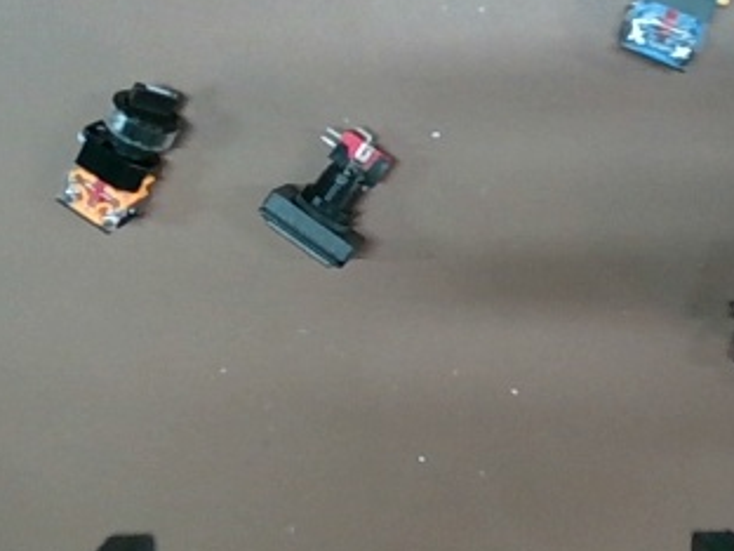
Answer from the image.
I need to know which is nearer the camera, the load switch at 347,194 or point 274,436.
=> The load switch at 347,194 is nearer.
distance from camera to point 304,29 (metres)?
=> Approximately 0.457 m.
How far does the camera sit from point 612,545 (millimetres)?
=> Roughly 508 mm from the viewpoint.
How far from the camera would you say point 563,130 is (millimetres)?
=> Close to 443 mm.
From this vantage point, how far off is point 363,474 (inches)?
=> 20.8 in, roughly.
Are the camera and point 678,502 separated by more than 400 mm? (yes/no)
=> Yes.
